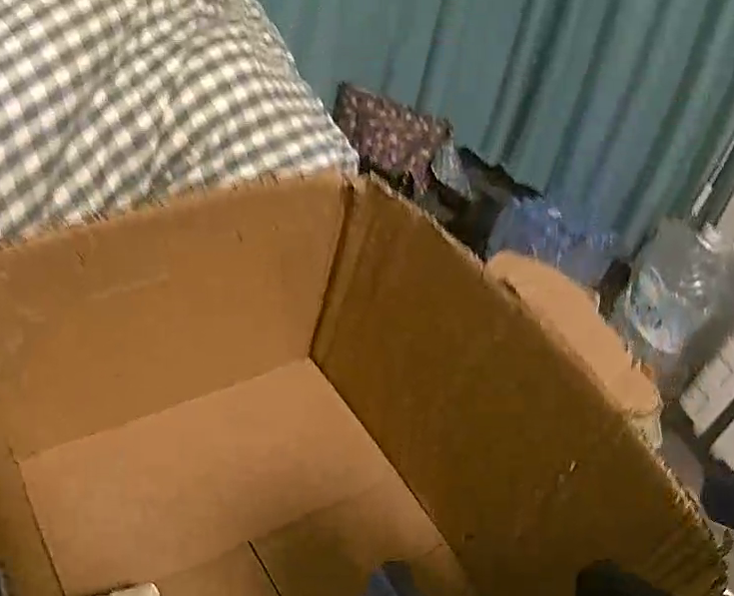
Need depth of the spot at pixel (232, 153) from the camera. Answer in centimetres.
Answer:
about 43.5 centimetres
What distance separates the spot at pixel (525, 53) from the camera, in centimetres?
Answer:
about 205.9 centimetres
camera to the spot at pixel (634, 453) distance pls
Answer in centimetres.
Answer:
about 24.7 centimetres
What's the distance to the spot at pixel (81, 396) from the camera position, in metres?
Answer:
about 0.310 metres
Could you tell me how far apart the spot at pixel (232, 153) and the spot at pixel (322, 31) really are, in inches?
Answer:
about 55.5 inches
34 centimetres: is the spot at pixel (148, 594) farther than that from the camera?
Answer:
no
